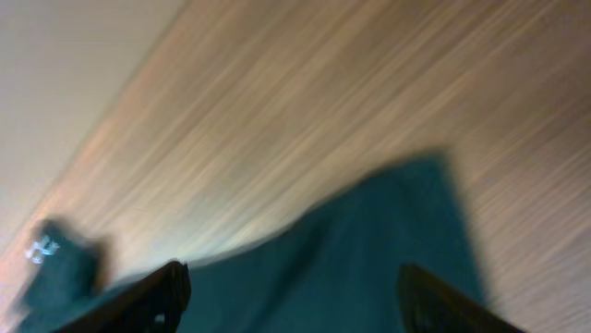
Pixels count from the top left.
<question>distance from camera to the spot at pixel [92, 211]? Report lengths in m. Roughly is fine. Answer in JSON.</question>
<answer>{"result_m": 0.36}</answer>
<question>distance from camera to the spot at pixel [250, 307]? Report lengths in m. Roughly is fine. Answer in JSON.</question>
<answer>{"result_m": 0.24}</answer>
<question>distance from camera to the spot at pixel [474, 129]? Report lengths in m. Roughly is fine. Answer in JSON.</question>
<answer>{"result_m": 0.18}</answer>
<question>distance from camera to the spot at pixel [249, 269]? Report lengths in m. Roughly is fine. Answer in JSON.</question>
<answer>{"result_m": 0.24}</answer>
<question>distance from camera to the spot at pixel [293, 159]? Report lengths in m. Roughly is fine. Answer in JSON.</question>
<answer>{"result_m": 0.24}</answer>
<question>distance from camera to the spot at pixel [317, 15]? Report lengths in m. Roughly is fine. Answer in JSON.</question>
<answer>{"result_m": 0.25}</answer>
